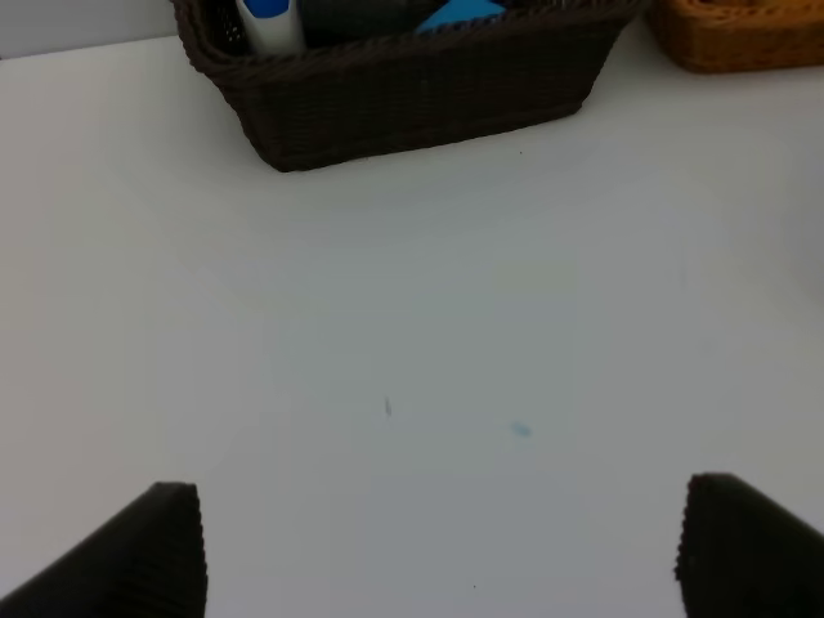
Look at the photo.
In the wrist camera image, what side-to-side and up-down translation aligns the tool tip with the dark basket at pixel 401,90?

left: 12 mm / up: 14 mm

